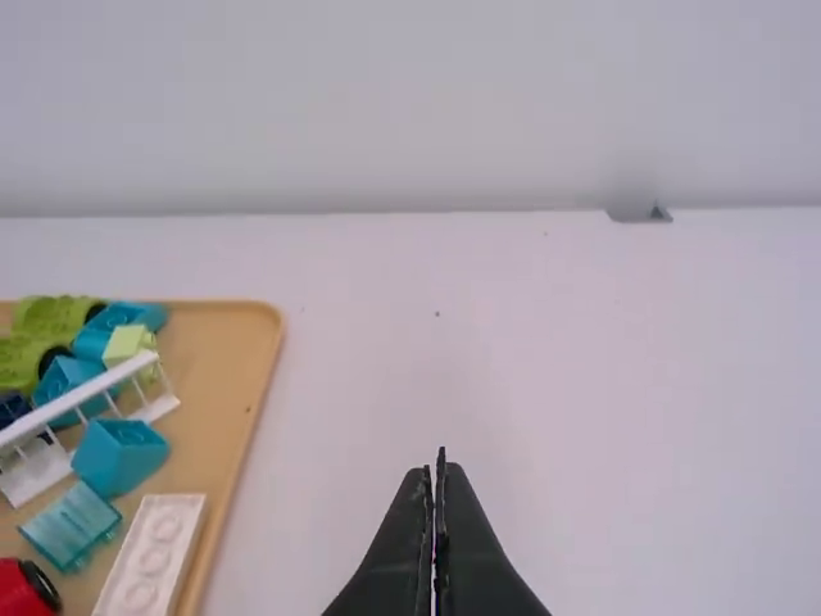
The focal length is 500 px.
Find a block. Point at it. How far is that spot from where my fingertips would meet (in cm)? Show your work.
Where the fingertips would meet: pixel (424, 494), depth ~ 9.5 cm
Block: pixel (121, 452), depth ~ 25.9 cm
Ahead = object depth - fingertip depth = 25.9 - 9.5 = 16.4 cm
Right of the fingertips ~ -15.7 cm
Down from the fingertips ~ 3.8 cm
Distance = sqrt(ahead**2 + right**2 + down**2) = sqrt(16.4**2 + (-15.7)**2 + 3.8**2) = 23.0 cm
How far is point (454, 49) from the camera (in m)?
0.47
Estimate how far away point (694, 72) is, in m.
0.49
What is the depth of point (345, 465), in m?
0.29
